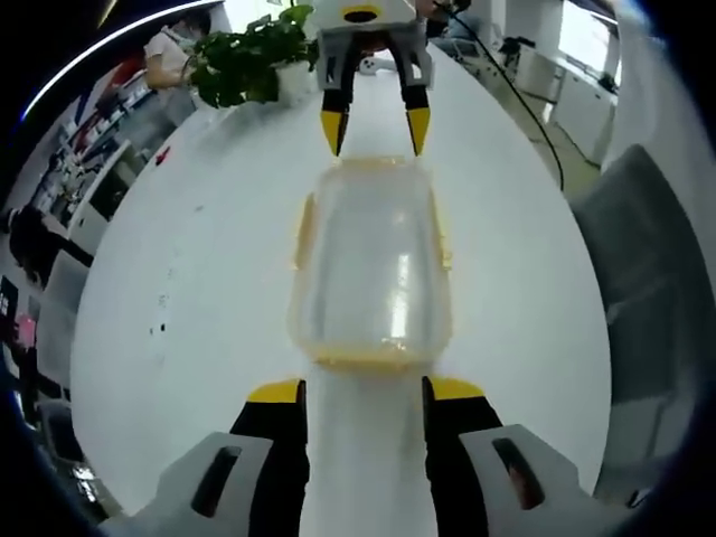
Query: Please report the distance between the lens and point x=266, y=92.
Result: 40.4cm.
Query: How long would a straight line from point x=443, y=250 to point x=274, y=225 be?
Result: 20.7cm.
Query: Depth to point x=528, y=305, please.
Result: 20.3cm.
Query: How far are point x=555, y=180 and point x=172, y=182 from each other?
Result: 79.8cm.
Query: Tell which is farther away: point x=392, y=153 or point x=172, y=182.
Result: Point x=172, y=182.
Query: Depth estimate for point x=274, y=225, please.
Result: 28.7cm.
